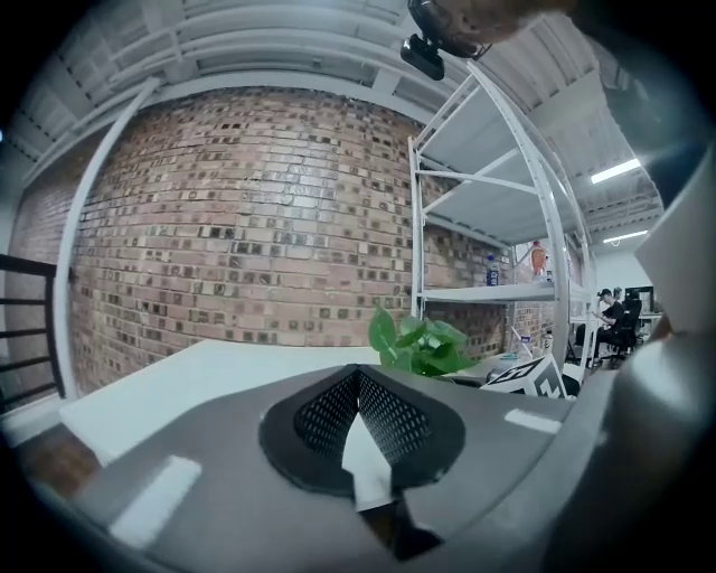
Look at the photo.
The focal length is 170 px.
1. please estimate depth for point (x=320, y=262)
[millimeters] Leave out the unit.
699
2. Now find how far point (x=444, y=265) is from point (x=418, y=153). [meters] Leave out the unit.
0.686
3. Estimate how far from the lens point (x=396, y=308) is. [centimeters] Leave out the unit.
78.5
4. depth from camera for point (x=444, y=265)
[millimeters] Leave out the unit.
887
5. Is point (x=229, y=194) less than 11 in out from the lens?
Nope.
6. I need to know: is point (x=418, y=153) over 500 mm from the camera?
Yep.
